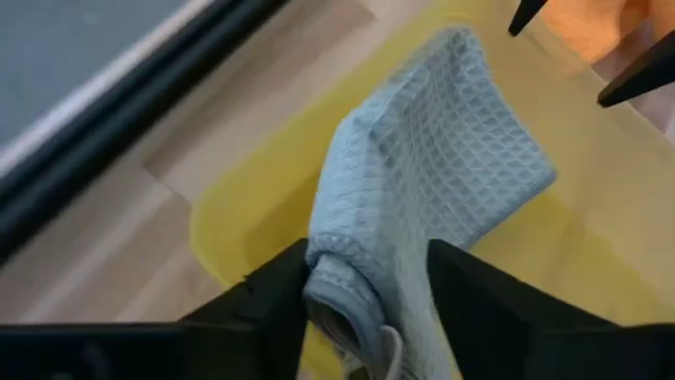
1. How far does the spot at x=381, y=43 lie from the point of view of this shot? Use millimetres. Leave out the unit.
225
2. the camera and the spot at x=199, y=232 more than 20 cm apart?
nope
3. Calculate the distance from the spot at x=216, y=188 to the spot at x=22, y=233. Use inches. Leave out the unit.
3.3
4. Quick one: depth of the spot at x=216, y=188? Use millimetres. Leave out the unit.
180
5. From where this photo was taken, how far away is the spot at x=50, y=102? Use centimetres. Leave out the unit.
17.3
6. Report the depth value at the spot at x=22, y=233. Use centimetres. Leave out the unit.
15.2
